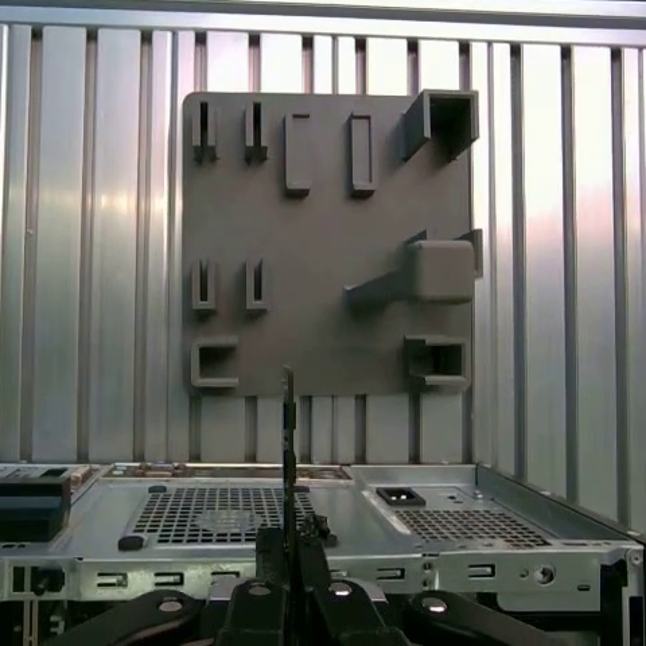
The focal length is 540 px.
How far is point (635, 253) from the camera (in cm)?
39.6
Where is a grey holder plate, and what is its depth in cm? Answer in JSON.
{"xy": [331, 245], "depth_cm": 37.9}
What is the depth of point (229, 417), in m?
0.377
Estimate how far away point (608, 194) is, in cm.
39.7
